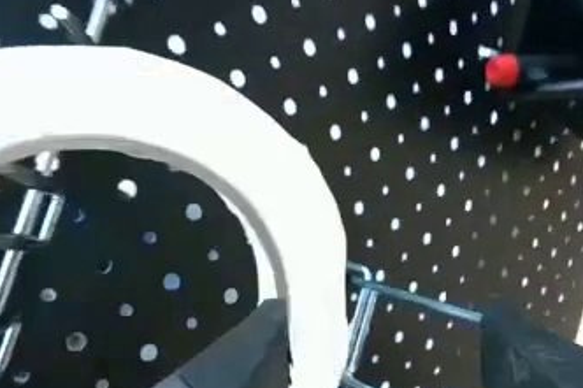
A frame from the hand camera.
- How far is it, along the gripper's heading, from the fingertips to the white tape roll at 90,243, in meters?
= 0.057
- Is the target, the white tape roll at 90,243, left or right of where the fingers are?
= left
